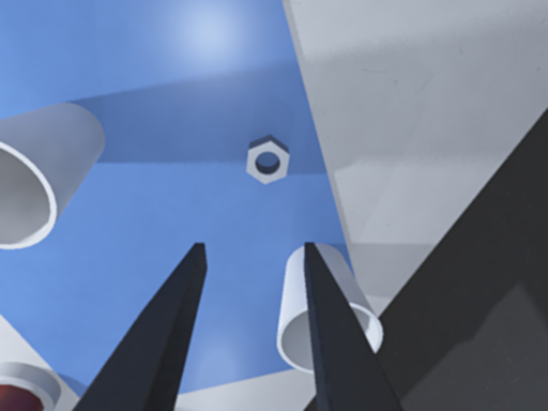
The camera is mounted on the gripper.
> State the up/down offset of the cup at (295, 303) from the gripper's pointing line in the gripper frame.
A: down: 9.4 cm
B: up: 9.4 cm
A
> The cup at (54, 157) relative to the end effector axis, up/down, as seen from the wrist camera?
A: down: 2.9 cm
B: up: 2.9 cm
B
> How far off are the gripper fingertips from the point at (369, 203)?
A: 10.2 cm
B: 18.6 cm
B
